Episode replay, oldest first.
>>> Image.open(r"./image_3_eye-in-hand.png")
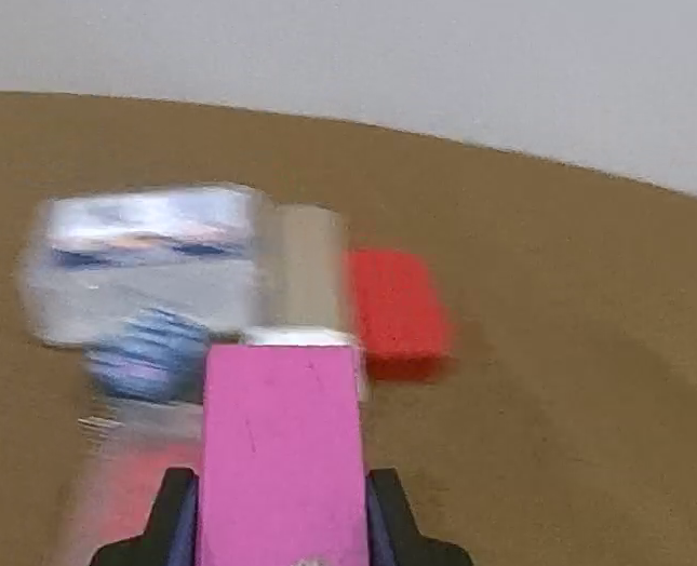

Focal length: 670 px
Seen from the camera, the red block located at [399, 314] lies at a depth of 25 cm.
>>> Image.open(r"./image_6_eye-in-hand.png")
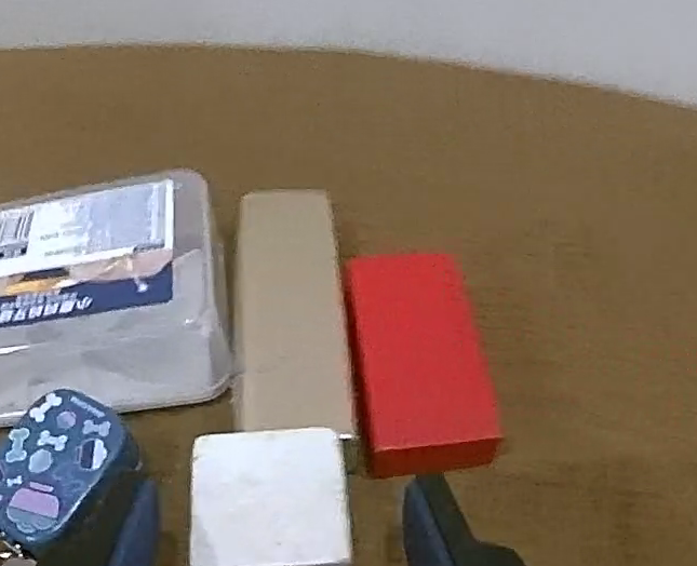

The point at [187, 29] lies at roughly 29 cm from the camera.
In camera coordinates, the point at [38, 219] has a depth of 16 cm.
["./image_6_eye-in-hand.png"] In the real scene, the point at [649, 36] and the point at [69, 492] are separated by 27 cm, point to point.
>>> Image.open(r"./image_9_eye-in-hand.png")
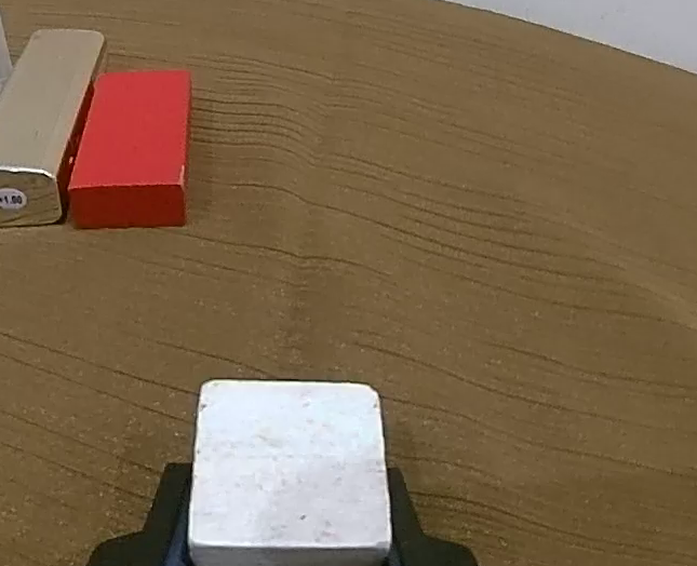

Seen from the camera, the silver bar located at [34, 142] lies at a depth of 16 cm.
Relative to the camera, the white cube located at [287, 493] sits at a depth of 9 cm.
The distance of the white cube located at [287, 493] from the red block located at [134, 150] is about 11 cm.
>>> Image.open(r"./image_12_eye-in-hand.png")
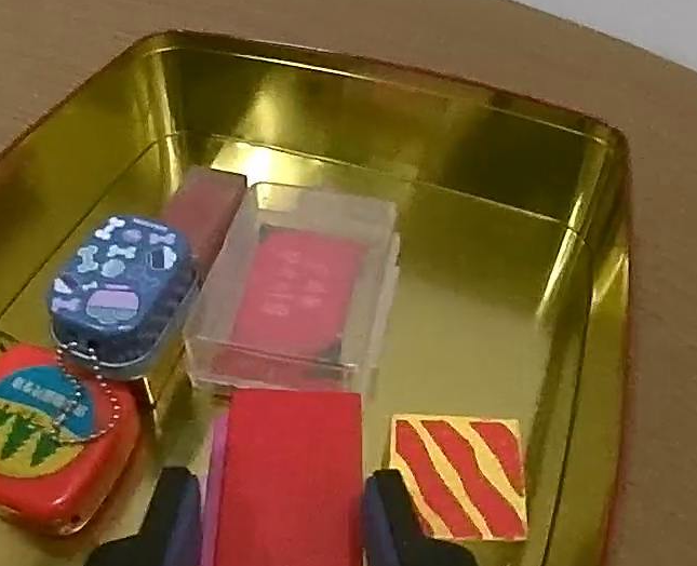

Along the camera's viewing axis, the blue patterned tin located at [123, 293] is 15 cm out.
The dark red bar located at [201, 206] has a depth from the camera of 21 cm.
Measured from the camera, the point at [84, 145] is 21 cm away.
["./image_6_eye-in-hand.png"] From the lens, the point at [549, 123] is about 24 cm away.
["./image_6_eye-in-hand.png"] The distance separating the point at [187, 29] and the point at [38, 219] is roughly 16 cm.
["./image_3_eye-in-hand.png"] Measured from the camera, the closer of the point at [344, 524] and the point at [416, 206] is the point at [344, 524].
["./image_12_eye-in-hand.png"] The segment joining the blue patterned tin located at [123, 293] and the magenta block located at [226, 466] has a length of 5 cm.
